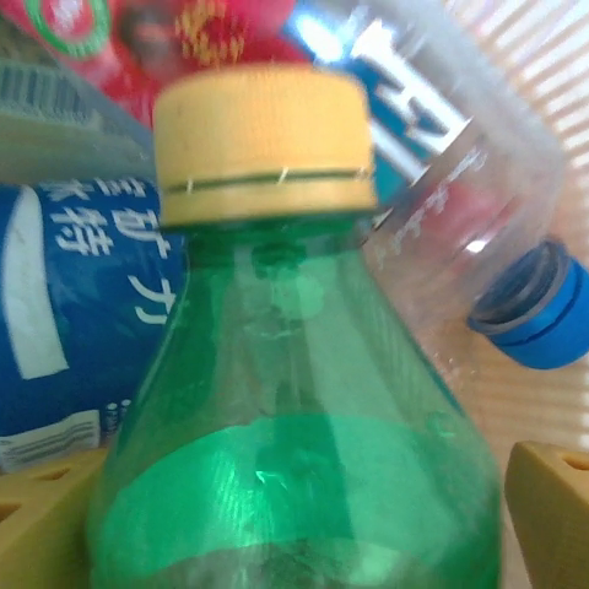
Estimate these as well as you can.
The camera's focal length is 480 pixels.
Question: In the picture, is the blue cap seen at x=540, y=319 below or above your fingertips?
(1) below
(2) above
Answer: 2

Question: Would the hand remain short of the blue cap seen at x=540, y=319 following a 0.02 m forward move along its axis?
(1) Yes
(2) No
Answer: 1

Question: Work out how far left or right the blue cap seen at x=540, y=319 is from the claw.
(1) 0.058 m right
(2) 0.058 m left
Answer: 1

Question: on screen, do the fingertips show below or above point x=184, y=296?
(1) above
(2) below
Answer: 2

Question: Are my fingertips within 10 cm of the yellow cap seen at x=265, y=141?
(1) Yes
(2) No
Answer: 1

